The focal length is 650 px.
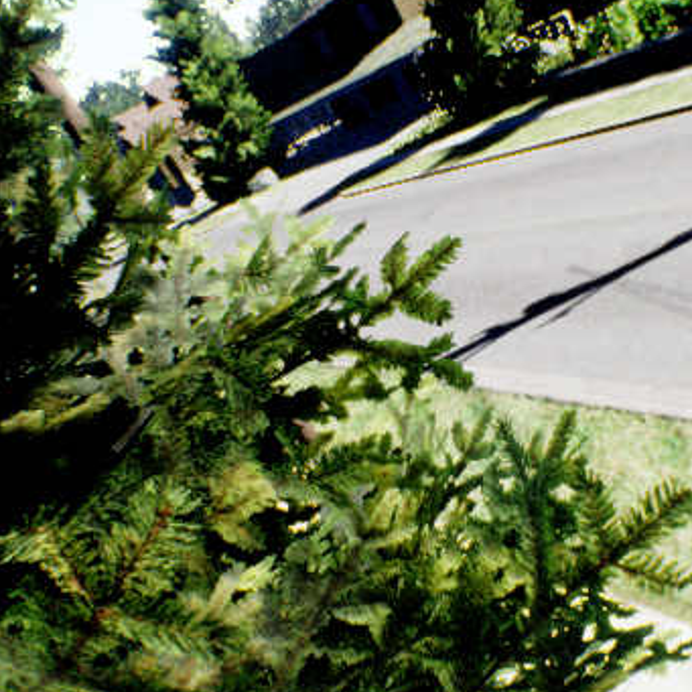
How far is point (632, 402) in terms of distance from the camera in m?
6.46

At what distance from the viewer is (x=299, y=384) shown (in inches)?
462

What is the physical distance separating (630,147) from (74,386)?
1352 centimetres

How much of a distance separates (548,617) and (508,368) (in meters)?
7.27

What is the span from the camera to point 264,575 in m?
2.27

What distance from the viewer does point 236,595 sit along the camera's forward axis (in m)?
2.76

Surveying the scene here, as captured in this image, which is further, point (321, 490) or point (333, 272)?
point (333, 272)

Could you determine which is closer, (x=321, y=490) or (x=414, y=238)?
(x=321, y=490)

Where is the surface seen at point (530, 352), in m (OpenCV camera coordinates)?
(2.53, 0.08, 8.59)

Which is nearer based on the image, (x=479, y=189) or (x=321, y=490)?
(x=321, y=490)

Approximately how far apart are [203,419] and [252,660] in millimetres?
665

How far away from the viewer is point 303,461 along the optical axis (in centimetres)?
183

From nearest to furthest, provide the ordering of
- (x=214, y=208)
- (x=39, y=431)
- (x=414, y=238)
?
1. (x=39, y=431)
2. (x=414, y=238)
3. (x=214, y=208)

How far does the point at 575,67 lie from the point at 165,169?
45698 mm

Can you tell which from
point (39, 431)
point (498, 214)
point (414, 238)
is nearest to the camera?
point (39, 431)

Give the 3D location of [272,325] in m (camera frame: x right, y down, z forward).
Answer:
(-0.24, -0.07, 2.26)

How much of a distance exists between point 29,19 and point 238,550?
205 centimetres

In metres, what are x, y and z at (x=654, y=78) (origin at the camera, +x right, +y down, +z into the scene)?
(7.99, -6.91, 15.94)

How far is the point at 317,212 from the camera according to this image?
25366 millimetres

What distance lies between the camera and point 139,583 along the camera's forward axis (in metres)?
1.09

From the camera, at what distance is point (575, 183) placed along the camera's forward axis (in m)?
13.0

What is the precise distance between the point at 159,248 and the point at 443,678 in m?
2.42

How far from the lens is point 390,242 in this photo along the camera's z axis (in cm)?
1658
